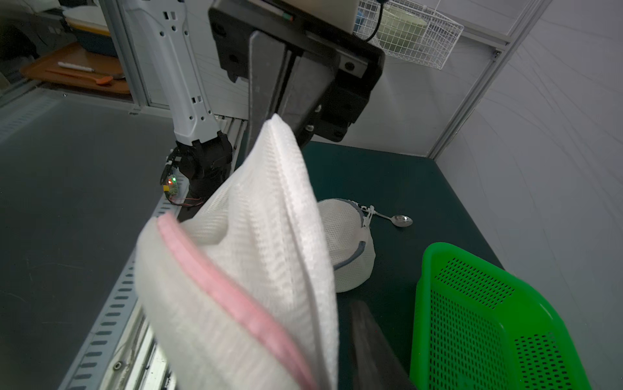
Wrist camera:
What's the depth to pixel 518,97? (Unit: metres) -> 0.603m
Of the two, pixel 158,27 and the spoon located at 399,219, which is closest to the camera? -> pixel 158,27
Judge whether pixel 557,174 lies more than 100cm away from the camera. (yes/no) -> no
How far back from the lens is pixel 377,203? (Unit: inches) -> 25.4in
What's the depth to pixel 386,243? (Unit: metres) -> 0.557m
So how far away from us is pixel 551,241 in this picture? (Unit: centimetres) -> 50.6cm
